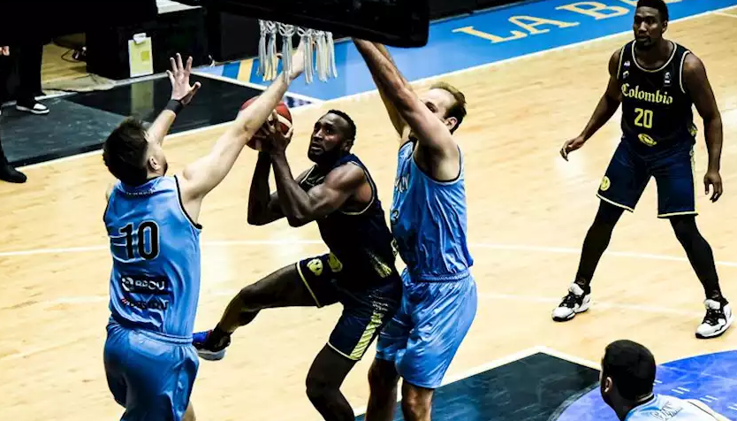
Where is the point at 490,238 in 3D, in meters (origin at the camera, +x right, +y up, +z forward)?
(0.83, -0.19, 10.35)

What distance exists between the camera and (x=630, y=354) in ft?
15.7

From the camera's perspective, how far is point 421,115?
6.11 metres

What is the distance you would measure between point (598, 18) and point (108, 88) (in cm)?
569

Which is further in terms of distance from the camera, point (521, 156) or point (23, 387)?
point (521, 156)

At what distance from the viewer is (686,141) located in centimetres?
873

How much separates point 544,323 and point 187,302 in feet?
11.5

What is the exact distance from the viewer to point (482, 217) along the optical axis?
10732 mm

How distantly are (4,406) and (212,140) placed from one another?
16.5 feet

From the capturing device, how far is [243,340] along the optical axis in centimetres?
883

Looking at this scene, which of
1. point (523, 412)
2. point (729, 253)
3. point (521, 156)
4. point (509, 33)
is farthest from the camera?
point (509, 33)

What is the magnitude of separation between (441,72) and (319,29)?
812 cm

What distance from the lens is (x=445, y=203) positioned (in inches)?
250

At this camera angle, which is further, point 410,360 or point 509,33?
point 509,33

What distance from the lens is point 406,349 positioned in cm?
640

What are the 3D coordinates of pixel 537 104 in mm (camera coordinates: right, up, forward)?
(1504, 938, 13577)

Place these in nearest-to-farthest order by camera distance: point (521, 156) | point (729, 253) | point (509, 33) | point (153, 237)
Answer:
point (153, 237) → point (729, 253) → point (521, 156) → point (509, 33)

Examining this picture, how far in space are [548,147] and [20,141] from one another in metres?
4.41

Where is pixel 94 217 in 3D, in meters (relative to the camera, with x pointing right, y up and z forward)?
(-1.96, -0.05, 10.91)

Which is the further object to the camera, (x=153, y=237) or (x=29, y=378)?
(x=29, y=378)

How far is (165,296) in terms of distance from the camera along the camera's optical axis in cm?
589

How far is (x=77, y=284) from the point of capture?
9.65 m

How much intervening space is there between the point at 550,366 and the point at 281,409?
1.51 metres
